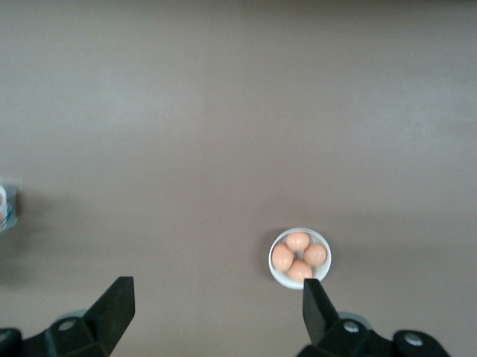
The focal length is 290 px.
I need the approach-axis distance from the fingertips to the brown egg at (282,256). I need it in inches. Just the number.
14.6
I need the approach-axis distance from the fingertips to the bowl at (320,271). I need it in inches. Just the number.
14.6
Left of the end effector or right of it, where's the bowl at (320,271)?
right
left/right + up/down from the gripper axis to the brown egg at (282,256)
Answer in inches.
right: 3.7; down: 5.1
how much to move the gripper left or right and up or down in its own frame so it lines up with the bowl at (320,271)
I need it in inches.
right: 6.6; down: 6.3
